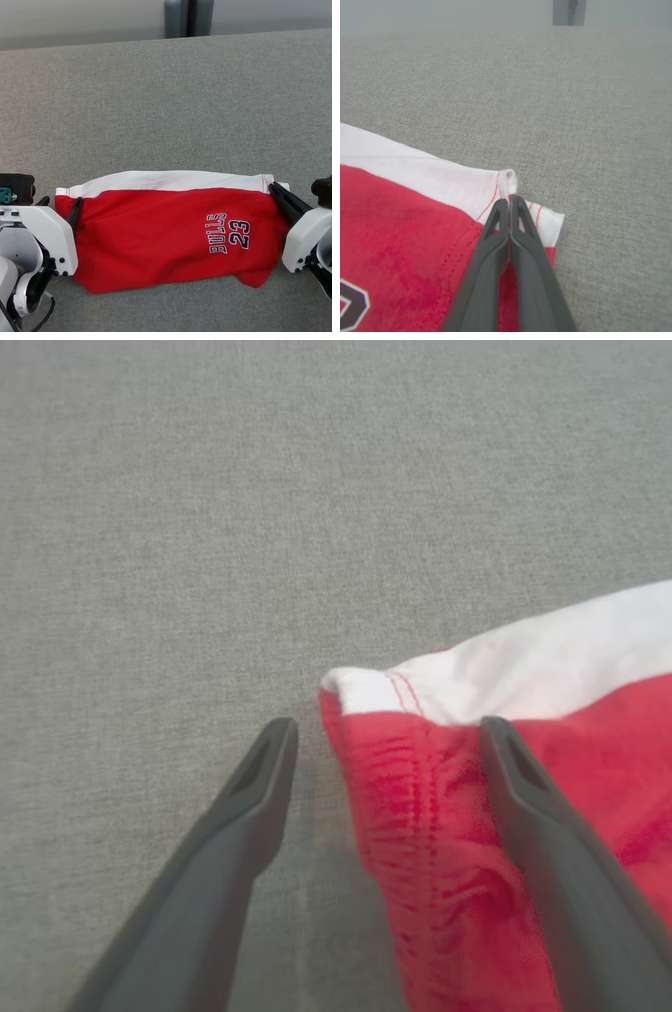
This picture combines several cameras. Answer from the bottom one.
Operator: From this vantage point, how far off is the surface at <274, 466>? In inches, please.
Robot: 7.2 inches.
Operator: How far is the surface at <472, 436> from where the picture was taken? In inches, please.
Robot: 7.7 inches.
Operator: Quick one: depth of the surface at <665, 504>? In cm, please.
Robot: 18.3 centimeters.
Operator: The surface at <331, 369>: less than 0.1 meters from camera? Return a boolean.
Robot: False
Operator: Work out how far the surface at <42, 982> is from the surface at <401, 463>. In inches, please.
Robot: 7.9 inches.
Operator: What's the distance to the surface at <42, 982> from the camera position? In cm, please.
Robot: 11.7 centimeters.
